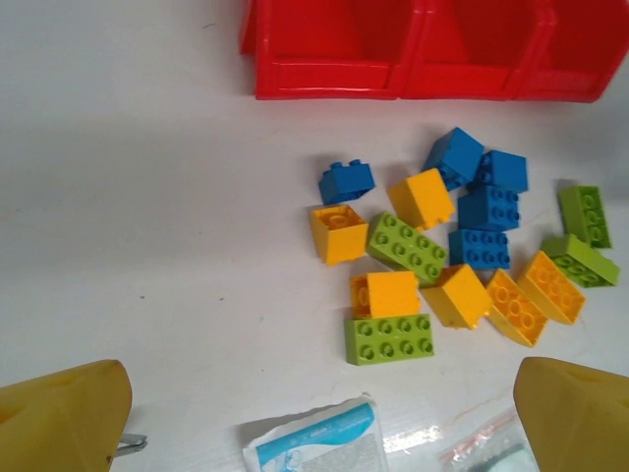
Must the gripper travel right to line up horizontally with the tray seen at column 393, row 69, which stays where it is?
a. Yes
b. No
a
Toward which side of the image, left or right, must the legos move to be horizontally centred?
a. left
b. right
a
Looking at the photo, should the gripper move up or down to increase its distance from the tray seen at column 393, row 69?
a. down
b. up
a
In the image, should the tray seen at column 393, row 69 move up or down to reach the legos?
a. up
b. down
b
